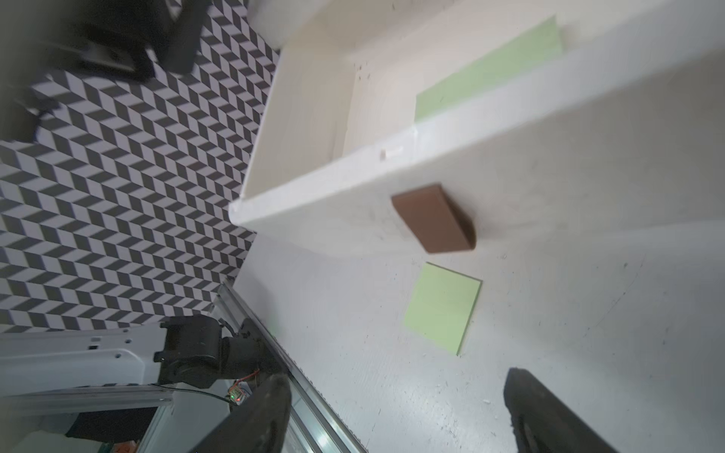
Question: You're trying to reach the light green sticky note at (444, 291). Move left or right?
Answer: right

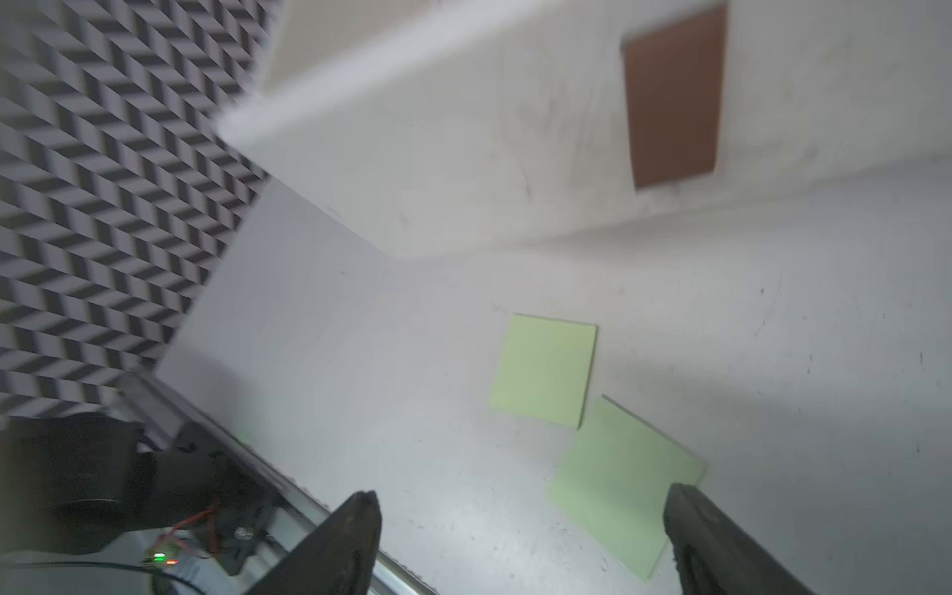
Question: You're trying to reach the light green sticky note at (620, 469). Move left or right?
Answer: right

